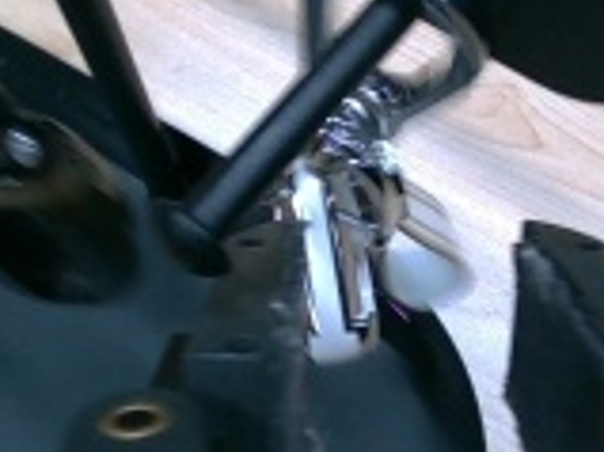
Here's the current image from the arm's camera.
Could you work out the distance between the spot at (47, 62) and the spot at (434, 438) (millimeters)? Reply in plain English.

The vector from the spot at (47, 62) to the spot at (434, 438) has a length of 185 mm.

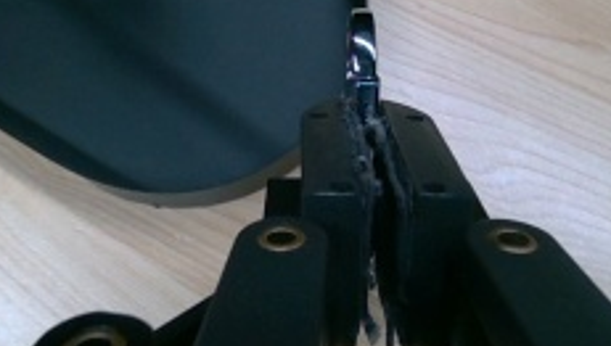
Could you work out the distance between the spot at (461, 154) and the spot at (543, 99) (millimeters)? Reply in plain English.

The vector from the spot at (461, 154) to the spot at (543, 99) has a length of 45 mm.

